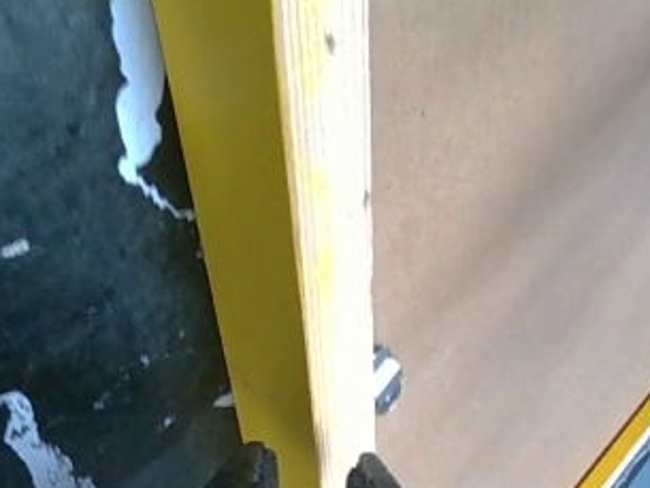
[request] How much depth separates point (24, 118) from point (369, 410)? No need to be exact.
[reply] Point (369, 410) is 54 millimetres farther back.
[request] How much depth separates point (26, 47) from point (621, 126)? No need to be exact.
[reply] Point (621, 126) is 135 millimetres farther back.
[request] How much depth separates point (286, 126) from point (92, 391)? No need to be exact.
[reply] Point (92, 391) is 23 millimetres farther back.
